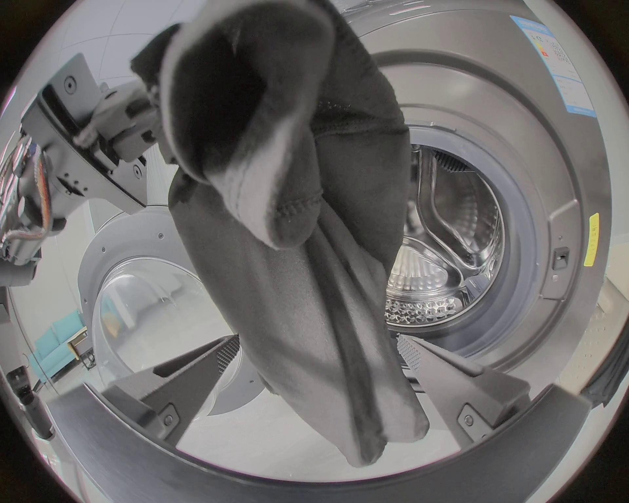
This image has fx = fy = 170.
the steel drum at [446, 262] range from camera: 0.390 m
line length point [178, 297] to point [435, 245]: 0.567 m
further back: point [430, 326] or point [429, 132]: point [430, 326]
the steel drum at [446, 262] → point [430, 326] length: 0.233 m
